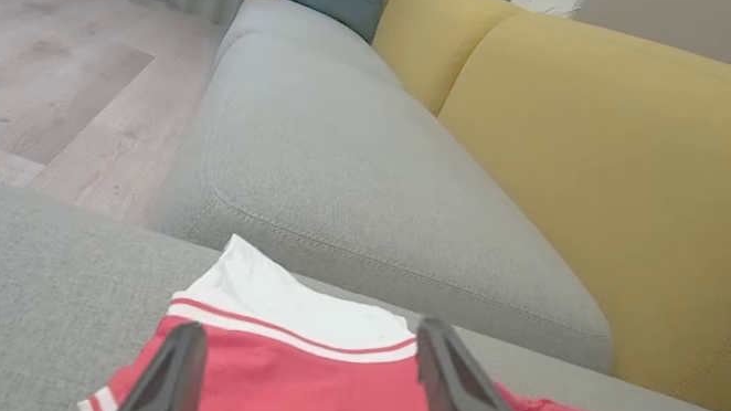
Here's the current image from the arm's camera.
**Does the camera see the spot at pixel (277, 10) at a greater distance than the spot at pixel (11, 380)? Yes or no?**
yes

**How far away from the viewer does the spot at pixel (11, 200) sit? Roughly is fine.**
31 cm

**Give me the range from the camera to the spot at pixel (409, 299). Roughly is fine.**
56 cm

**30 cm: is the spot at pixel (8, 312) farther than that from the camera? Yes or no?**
no

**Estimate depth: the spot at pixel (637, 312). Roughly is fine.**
72 cm

